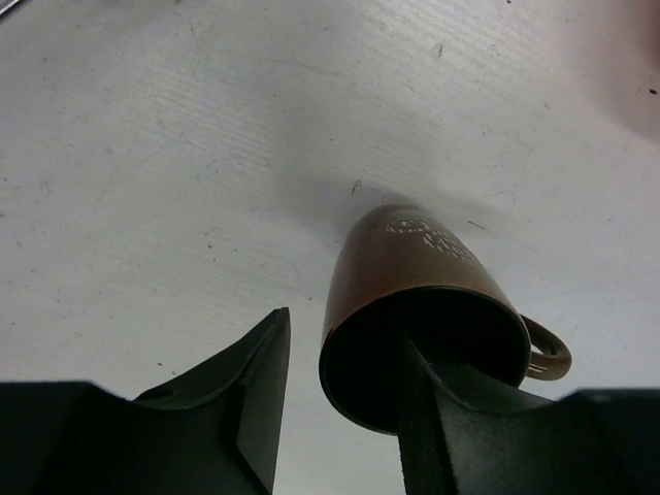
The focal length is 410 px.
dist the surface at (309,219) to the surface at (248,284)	5.0 centimetres
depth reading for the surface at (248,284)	21.3 centimetres
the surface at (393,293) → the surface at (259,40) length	11.2 centimetres
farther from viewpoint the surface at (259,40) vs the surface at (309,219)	the surface at (309,219)
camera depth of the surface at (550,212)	19.6 centimetres
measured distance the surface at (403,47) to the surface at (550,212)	10.6 centimetres
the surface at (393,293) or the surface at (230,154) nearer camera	the surface at (393,293)
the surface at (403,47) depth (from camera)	15.8 centimetres
